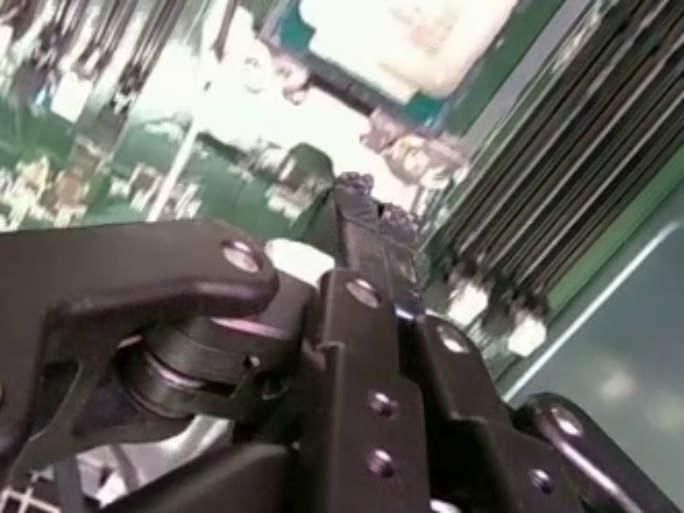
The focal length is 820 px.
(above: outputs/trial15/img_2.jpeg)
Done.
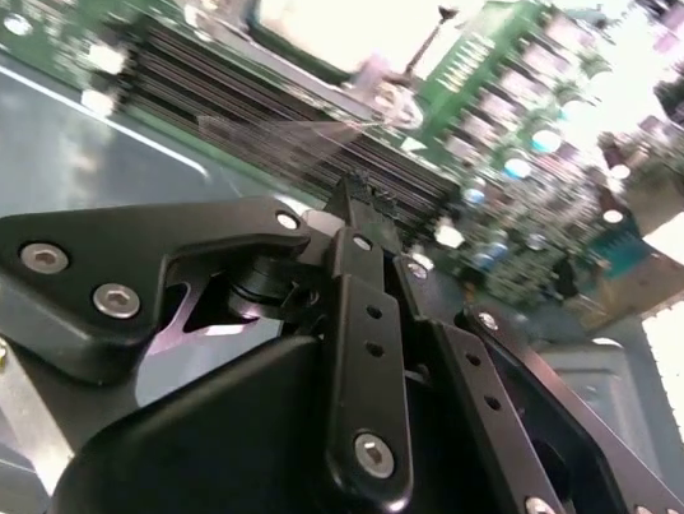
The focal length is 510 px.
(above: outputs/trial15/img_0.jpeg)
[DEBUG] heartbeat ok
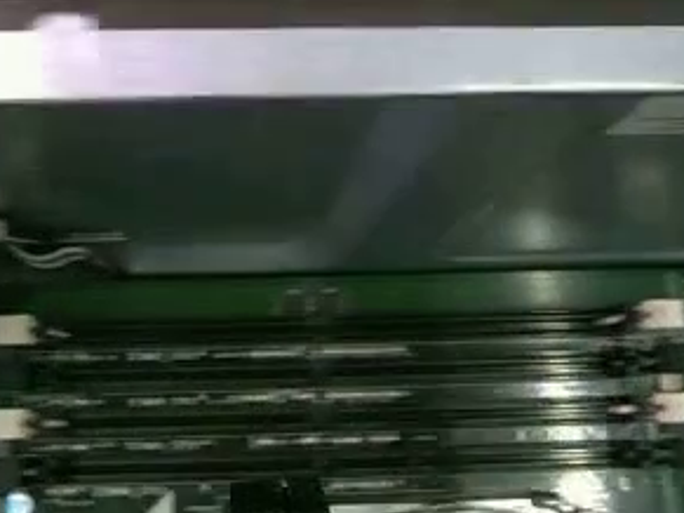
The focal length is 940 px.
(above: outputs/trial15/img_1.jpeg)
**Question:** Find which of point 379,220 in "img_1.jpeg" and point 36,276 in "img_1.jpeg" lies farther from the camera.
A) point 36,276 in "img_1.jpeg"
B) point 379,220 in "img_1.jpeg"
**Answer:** A)

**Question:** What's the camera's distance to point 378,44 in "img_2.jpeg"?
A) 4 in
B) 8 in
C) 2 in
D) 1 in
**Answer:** B)

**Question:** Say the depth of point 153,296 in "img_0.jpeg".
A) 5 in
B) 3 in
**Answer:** B)

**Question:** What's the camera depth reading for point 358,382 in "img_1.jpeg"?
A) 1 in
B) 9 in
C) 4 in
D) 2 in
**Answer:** B)

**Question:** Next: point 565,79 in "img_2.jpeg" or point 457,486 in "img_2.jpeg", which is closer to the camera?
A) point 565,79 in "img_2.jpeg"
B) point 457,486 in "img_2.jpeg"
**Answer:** B)

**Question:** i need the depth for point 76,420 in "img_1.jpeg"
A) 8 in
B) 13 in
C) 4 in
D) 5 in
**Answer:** A)

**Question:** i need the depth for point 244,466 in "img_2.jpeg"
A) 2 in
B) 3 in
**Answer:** B)

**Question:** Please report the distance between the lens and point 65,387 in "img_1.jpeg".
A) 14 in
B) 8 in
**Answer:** B)

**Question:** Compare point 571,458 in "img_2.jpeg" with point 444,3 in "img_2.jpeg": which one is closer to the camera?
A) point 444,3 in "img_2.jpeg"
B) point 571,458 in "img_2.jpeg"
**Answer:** B)

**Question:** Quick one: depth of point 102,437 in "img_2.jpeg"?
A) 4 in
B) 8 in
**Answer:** A)

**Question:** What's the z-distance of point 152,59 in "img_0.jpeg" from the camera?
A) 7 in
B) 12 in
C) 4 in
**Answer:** A)

